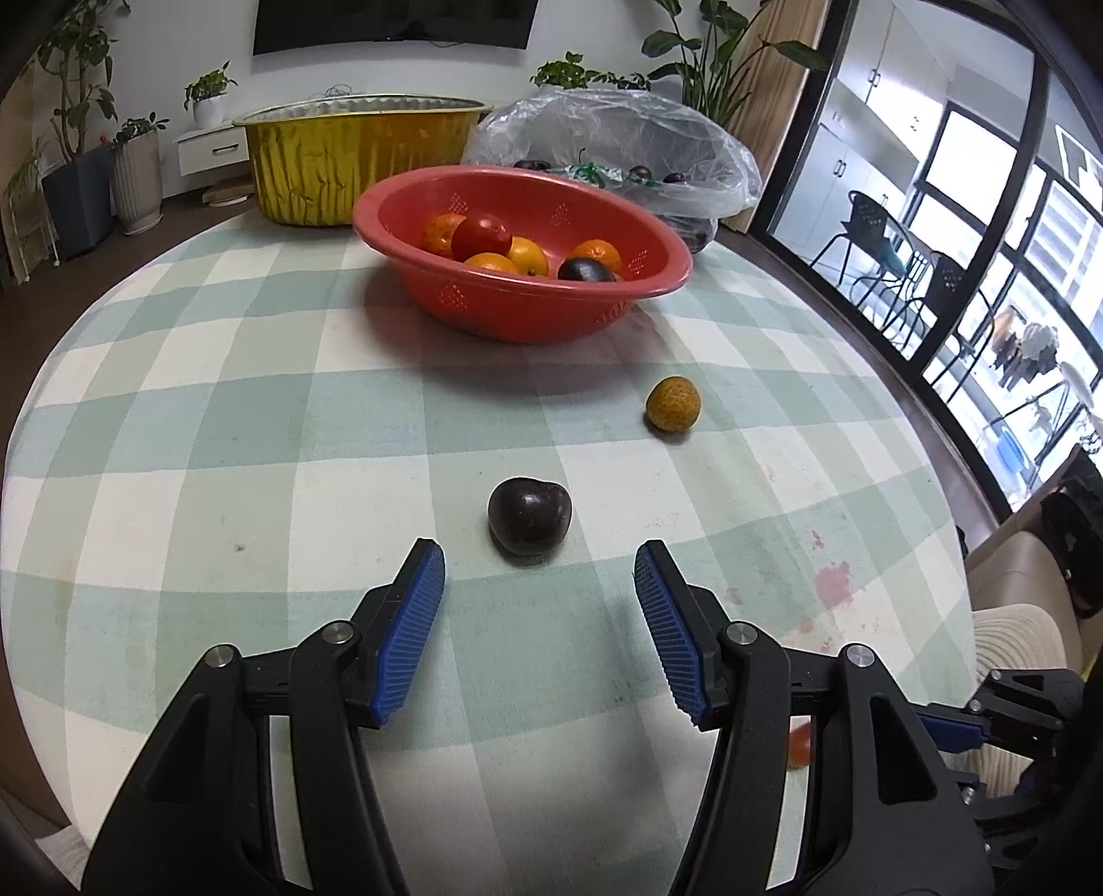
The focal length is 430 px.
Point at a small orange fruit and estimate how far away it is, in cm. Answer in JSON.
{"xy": [673, 404], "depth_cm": 18.9}
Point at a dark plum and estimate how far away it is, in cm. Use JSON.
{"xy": [529, 515], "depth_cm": 13.6}
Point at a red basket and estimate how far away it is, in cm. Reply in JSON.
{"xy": [442, 207], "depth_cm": 26.4}
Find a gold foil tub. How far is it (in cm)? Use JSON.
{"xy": [359, 166], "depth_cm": 24.7}
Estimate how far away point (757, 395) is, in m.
0.24
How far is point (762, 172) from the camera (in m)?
1.91
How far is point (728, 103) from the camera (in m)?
1.52
